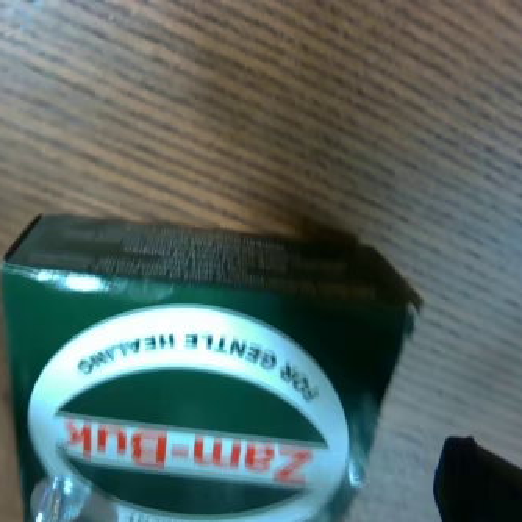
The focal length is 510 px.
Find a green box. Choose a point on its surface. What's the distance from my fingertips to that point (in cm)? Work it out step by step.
Where the fingertips would meet: at (190, 462), depth ~ 9.5 cm
Green box: at (207, 341), depth ~ 7.9 cm
Forward = object depth - fingertip depth = 7.9 - 9.5 = -1.6 cm
Right of the fingertips ~ 0.3 cm
Down from the fingertips ~ -2.5 cm
Distance = sqrt(forward**2 + right**2 + down**2) = sqrt((-1.6)**2 + 0.3**2 + (-2.5)**2) = 3.0 cm
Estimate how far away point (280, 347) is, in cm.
8.0
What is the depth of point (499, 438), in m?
0.125
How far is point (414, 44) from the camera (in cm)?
8.6
